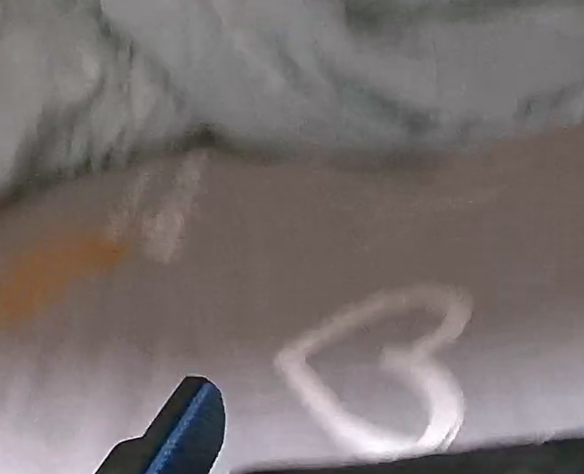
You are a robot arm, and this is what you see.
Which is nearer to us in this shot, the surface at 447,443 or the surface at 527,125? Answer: The surface at 447,443.
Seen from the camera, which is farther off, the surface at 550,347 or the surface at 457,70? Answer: The surface at 457,70.
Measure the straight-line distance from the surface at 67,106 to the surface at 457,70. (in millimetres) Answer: 409 mm.
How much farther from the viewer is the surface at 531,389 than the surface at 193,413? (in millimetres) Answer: 152 mm.
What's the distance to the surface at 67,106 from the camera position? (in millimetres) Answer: 545 mm.
